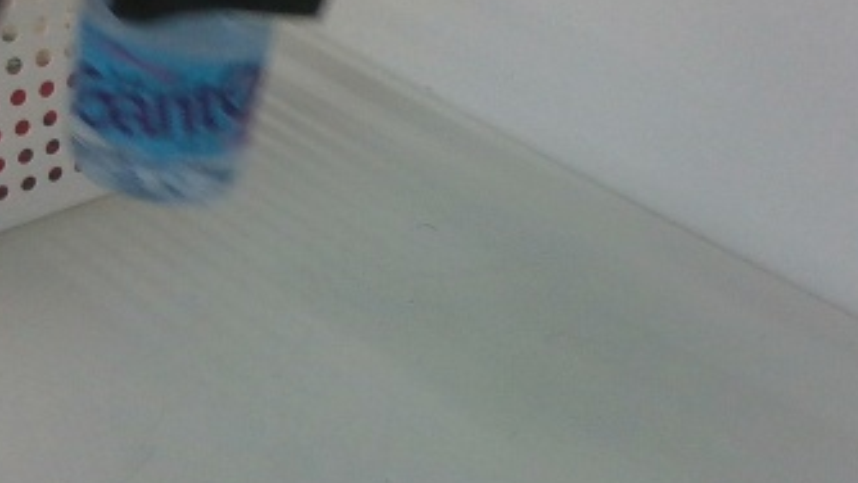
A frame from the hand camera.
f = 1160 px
Find the distance between the blue label at [165, 106] and the camera. Close to 38.1 cm.
What is the maximum extent of the blue label at [165, 106]? I make the blue label at [165, 106] about 5.8 cm.
